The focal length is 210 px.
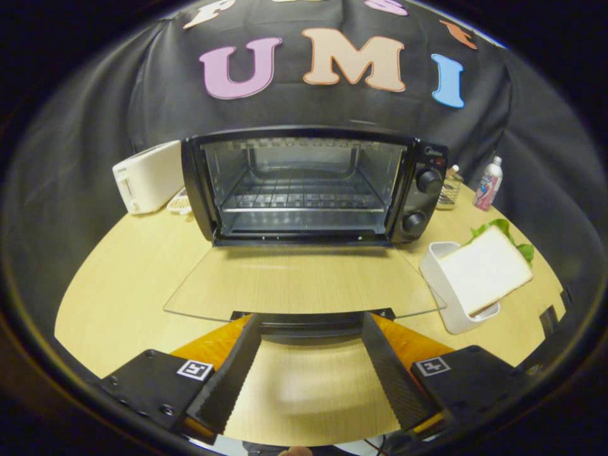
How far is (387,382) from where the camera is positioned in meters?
0.067

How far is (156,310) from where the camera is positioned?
21.8 cm

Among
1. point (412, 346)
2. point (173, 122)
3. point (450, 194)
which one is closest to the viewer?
point (412, 346)

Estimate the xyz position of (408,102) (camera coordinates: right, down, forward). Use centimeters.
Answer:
(37.9, -54.1, 56.1)

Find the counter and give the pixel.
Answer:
(118, 278)

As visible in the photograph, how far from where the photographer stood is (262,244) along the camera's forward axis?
293 mm

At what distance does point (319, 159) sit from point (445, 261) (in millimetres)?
354

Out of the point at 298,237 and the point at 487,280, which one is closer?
the point at 487,280

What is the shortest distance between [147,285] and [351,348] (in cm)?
31.6

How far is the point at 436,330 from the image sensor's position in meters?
0.190

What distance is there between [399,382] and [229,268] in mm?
276

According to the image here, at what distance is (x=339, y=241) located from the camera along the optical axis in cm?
30.4

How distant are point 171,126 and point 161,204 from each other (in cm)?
44.6

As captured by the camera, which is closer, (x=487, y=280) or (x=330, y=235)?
(x=487, y=280)

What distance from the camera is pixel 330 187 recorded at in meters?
0.410

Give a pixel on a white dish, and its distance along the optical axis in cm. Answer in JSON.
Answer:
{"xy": [453, 311], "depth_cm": 18.0}

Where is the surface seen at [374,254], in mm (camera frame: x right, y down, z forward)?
(109, 47, 307)

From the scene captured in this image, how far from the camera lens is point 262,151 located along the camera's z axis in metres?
0.406

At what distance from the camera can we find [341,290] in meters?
0.254
